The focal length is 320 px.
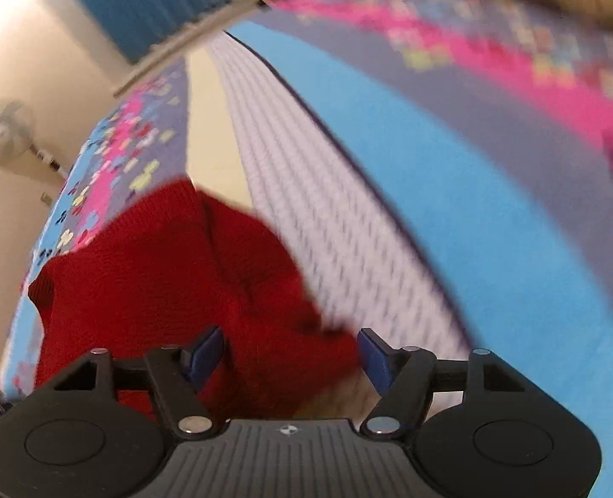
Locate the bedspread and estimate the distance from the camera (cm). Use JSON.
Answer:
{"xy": [441, 176], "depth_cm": 25.0}

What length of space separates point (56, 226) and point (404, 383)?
88.8 centimetres

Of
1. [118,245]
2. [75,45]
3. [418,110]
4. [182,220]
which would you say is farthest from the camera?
[75,45]

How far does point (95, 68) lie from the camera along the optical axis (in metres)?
1.38

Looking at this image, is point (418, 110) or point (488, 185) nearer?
point (488, 185)

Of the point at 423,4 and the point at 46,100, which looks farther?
the point at 46,100

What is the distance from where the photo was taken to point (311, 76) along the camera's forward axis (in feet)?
1.54

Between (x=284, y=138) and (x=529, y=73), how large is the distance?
34.1cm

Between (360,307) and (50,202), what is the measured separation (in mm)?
2218

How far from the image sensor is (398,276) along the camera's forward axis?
214 millimetres

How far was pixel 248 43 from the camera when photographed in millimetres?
799

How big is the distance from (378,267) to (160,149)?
519 mm

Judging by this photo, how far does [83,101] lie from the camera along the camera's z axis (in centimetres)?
146.6

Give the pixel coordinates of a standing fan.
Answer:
[4,132]

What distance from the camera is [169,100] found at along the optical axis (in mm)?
767

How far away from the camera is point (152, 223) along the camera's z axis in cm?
23.9

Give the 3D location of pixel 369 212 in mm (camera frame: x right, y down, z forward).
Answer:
(51, -30, 257)

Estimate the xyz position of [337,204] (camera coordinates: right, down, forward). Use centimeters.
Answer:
(2.7, -3.9, 27.6)

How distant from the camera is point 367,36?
0.51m
